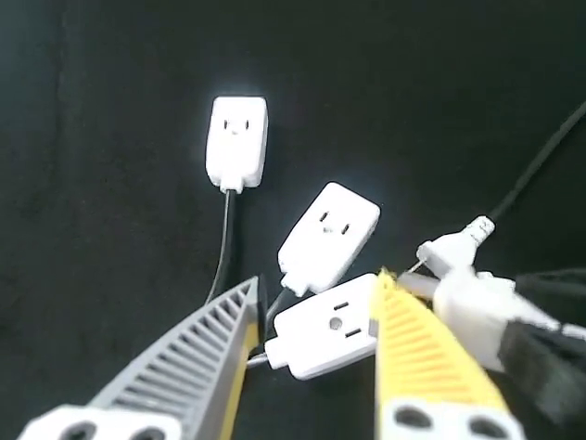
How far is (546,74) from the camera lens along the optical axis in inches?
11.01

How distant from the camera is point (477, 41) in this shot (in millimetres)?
295

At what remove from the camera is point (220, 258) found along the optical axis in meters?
0.217

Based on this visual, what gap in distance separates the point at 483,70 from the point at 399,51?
5.6 centimetres

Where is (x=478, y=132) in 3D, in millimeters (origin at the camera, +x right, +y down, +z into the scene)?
(112, -53, 258)

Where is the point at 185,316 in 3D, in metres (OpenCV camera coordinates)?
(-0.053, 0.047, 0.207)

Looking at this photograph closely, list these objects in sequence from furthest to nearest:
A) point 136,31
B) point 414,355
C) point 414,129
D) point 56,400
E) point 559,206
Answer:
point 136,31 → point 414,129 → point 559,206 → point 56,400 → point 414,355

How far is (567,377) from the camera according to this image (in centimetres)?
8.9

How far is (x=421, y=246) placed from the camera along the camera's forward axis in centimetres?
21.4

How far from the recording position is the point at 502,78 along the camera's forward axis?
27.8cm

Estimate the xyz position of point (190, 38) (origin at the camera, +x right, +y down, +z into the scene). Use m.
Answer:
(-0.073, -0.130, 0.300)

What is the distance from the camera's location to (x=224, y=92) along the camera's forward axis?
27.6 cm

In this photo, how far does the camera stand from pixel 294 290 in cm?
20.0

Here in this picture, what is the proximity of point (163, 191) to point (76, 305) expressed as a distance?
0.075 metres

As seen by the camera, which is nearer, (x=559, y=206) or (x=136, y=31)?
(x=559, y=206)

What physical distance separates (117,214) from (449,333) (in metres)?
0.192

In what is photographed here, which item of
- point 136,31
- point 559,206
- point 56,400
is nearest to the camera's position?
point 56,400

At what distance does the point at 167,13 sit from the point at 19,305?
227mm

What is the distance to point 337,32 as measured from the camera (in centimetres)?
30.1

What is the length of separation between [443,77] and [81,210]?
0.239m

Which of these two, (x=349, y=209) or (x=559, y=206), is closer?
(x=349, y=209)

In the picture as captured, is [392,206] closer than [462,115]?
Yes

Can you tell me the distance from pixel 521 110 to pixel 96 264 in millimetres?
265
